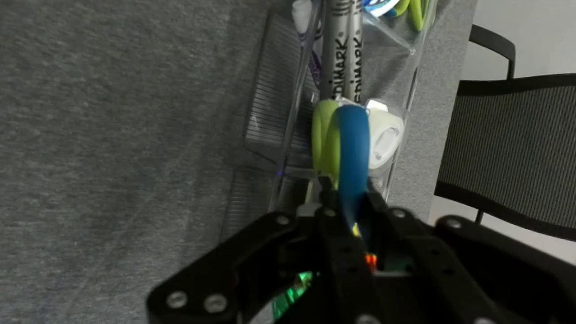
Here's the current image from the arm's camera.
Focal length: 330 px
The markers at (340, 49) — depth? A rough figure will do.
20 centimetres
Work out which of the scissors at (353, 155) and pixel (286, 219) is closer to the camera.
Pixel (286, 219)
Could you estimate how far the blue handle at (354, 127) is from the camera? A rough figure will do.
15 centimetres
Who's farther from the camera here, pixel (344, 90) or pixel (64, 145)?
Pixel (344, 90)
